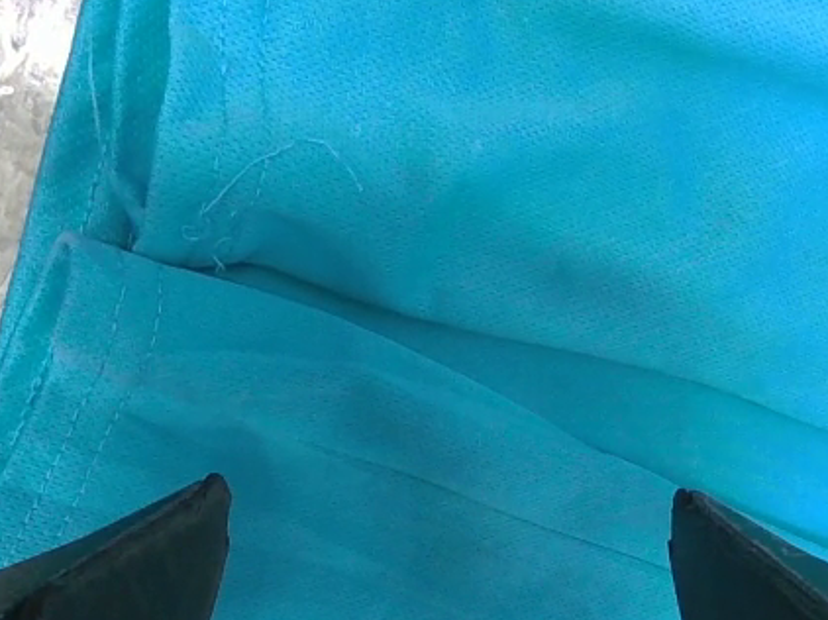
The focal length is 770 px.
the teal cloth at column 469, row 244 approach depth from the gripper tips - 56 millimetres.
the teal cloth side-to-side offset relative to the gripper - 3 millimetres right.
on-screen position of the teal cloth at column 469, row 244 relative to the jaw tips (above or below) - Above.
